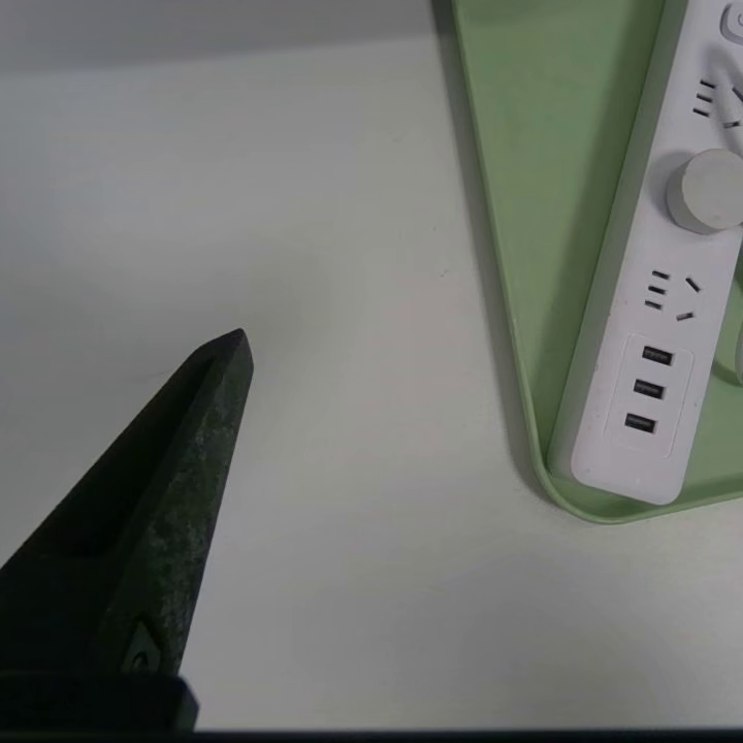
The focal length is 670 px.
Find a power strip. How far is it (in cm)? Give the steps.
Pixel: (640, 367)
Edge pixels: (608, 222), (737, 255)
Apparent span = √((737 - 608)² + (255 - 222)²) = 133 px
Actual span ≈ 5.4 cm
Depth = focal length · actual span / apparent span = 670 · 5.4 / 133 = 27.2 cm
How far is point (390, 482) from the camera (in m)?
0.281
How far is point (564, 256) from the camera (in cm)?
29.6
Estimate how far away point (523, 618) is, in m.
0.285
